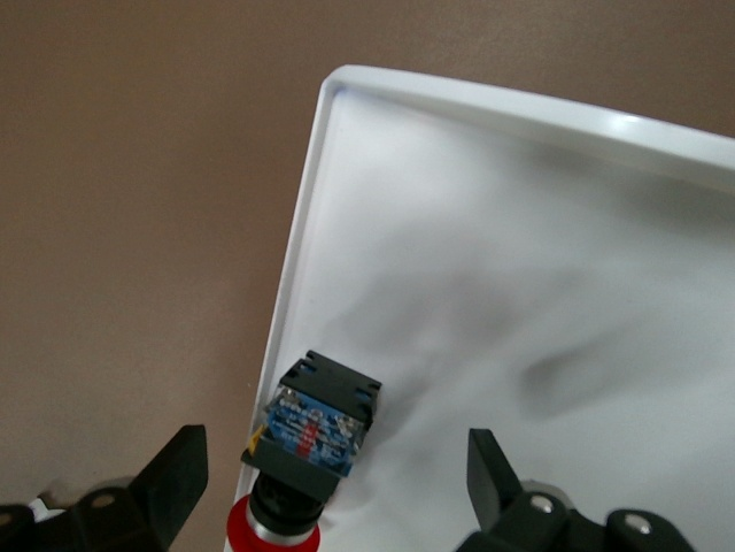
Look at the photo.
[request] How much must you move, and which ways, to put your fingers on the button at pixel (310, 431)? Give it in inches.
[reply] Left by 0.4 in, up by 0.3 in, back by 0.3 in.
